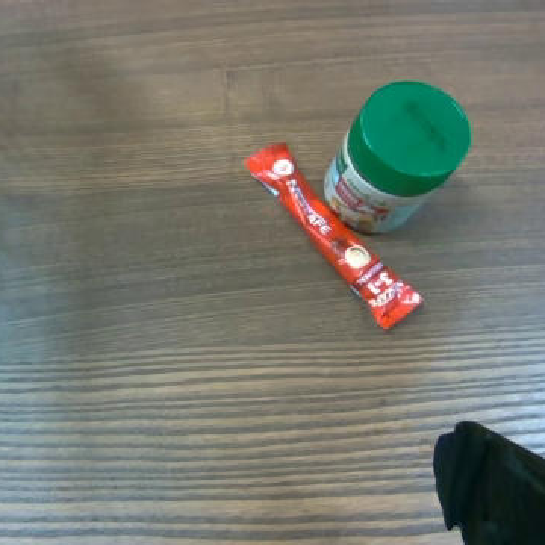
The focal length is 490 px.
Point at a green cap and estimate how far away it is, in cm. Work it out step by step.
Position in the image: (411, 127)
Edge pixels: (367, 179), (449, 96)
Size in pixels = √((449 - 367)² + (179 - 96)²) = 117 px
Actual size ≈ 6.9 cm
Depth = focal length · actual size / size in pixels = 490 · 6.9 / 117 = 28.9 cm
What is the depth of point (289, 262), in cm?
34.4
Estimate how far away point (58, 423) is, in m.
0.31
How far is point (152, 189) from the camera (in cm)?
35.8
